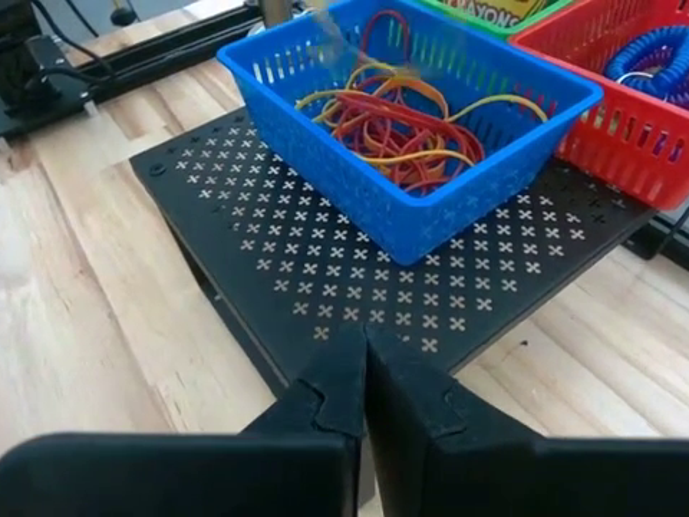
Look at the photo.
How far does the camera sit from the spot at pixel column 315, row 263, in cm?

22.2

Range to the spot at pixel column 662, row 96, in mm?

233

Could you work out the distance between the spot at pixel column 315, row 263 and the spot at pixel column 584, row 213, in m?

0.135

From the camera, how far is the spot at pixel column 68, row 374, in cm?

33.9

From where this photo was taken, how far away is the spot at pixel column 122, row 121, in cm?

54.7

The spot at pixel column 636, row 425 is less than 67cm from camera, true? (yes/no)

Yes

